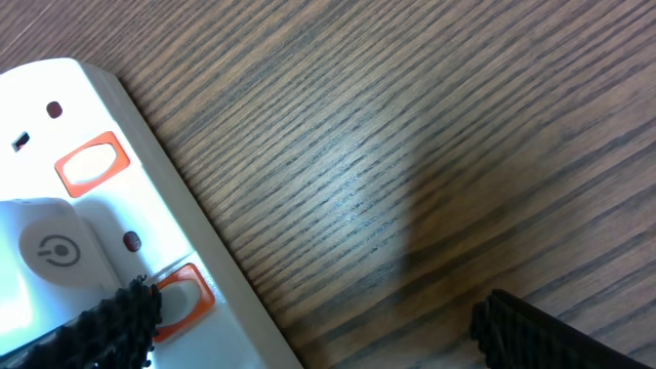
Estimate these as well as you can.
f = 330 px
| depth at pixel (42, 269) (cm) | 8 |
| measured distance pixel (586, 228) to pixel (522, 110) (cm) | 4 |
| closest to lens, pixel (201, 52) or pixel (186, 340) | pixel (186, 340) |
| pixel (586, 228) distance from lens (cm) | 10 |
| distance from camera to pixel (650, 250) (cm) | 10 |
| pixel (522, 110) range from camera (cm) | 10 |
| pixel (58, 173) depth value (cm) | 11 |
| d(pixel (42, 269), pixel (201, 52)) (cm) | 9 |
